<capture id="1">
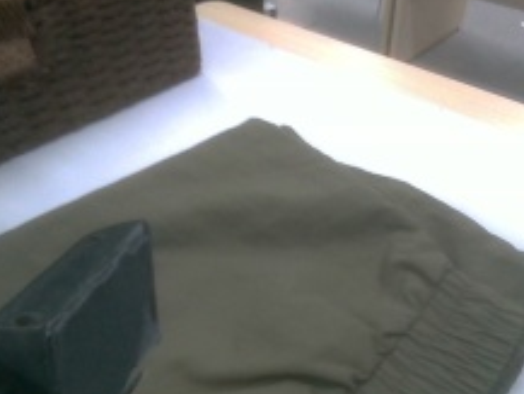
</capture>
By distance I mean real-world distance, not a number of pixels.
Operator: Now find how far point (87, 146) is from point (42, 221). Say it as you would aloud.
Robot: Eleven centimetres.
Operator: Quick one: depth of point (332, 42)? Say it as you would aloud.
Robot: Sixty-one centimetres.
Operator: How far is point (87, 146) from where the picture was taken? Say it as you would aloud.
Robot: Forty-three centimetres.
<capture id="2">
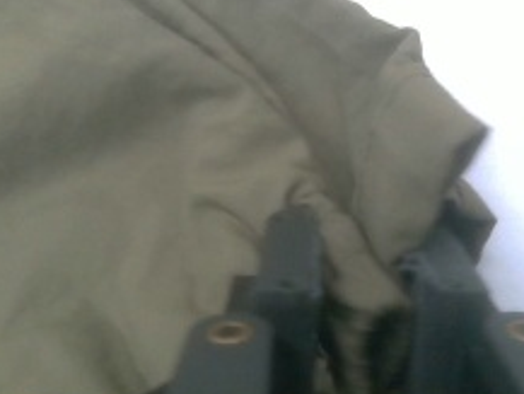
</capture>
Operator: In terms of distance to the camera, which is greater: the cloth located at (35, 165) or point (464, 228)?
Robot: The cloth located at (35, 165).
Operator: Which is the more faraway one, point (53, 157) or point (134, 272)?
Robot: Point (53, 157).
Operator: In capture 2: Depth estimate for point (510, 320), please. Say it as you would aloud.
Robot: Seven centimetres.
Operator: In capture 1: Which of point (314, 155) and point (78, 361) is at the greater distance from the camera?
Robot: Point (314, 155).
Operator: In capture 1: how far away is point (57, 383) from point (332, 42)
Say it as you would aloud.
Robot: Fifty-nine centimetres.
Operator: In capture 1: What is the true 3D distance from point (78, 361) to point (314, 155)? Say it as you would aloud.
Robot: Twenty-nine centimetres.
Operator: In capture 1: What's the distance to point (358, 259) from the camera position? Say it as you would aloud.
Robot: Thirty-one centimetres.
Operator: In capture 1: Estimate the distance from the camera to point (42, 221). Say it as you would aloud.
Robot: Thirty-four centimetres.
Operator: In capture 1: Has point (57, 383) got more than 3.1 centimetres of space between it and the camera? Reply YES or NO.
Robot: YES.
